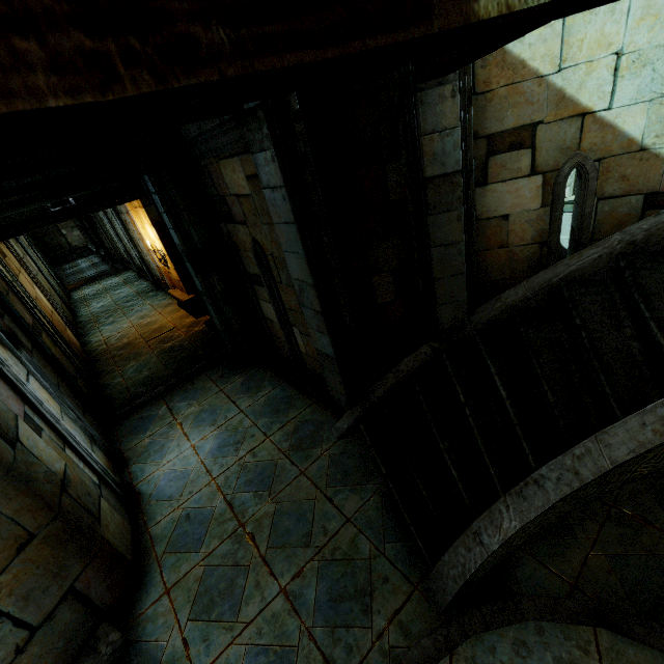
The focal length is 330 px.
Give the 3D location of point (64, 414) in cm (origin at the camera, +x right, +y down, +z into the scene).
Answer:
(-362, 112, 450)

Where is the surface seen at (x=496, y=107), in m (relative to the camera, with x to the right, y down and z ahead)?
(1.60, -2.19, 3.23)

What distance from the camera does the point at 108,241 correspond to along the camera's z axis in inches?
696

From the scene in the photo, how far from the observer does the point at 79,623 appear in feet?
10.3

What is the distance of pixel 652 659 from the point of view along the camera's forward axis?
2.41 meters

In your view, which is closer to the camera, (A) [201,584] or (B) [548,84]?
(B) [548,84]

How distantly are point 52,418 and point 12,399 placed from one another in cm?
77

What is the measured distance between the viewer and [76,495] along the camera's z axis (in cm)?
340

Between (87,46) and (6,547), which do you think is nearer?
(87,46)

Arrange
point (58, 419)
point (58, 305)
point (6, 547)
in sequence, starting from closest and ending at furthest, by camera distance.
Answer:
point (6, 547)
point (58, 419)
point (58, 305)

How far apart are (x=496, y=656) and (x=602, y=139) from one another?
4.59m

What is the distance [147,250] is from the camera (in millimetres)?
11352

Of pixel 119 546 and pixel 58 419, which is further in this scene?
pixel 58 419

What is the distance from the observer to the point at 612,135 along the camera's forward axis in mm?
3111

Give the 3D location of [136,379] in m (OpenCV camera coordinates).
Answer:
(-4.62, 1.12, 7.85)

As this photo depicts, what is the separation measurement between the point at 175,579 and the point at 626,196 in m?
6.24

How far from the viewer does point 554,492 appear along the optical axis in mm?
2229

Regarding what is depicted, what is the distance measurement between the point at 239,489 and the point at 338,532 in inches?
61.2

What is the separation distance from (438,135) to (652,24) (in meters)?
1.76

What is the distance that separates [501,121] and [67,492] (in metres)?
5.65

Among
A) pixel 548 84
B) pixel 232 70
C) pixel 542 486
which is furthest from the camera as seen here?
pixel 548 84

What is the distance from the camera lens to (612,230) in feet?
11.5

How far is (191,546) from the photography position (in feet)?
13.1
